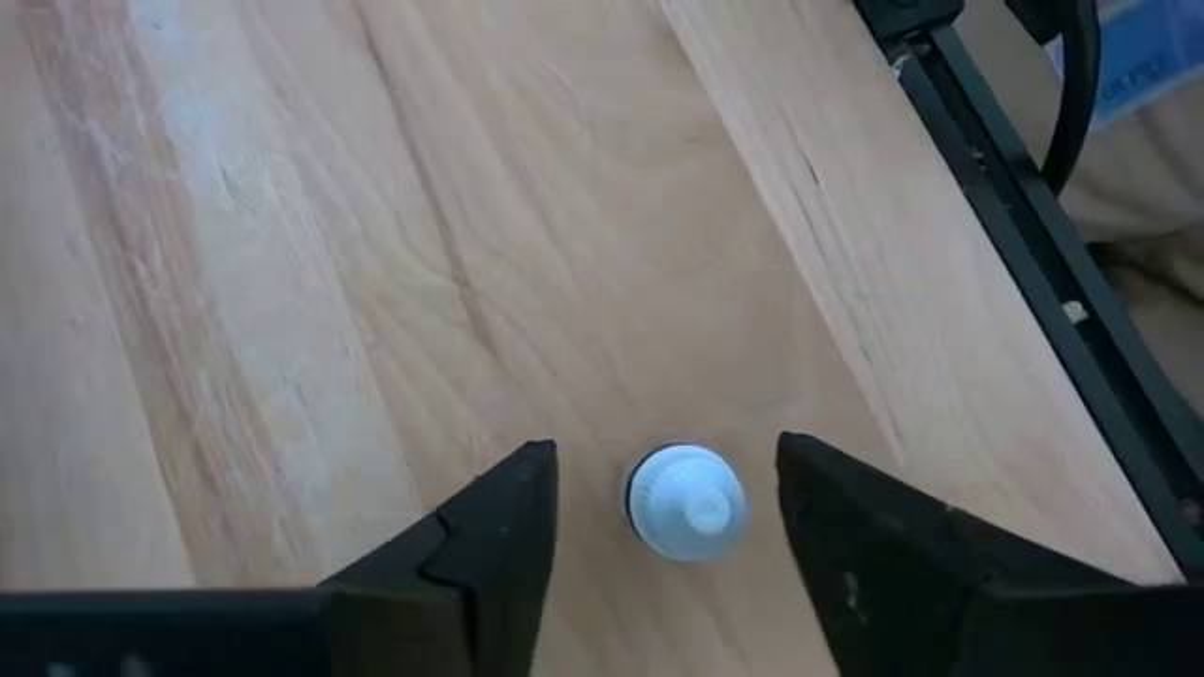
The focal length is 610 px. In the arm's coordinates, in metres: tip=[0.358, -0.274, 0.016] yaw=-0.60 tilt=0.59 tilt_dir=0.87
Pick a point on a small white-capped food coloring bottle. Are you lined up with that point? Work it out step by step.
Small white-capped food coloring bottle: pixel (685, 503)
Spot straight below the gripper: (663, 451)
Error right in the picture ≈ -0.002 m
Error up in the picture ≈ -0.008 m
Picture right, in the arm's axes = (cos(yaw), sin(yaw)) = (cos(-0.60), sin(-0.60)) = (0.825, -0.565)
Picture up, in the arm's axes = (-sin(yaw), cos(yaw)) = (0.565, 0.825)
Move = error right * picture right + error up * picture up = -0.002 * (0.825, -0.565) + (-0.008) * (0.565, 0.825) = (-0.006, -0.005) m
Target = tip + move = (0.358, -0.274) + (-0.006, -0.005) = (0.352, -0.279) m
Length of the move = sqrt((-0.006)^2 + (-0.005)^2) = 0.008 m
Lined up (within 0.02 m)? 0.008 < 0.02, so yes
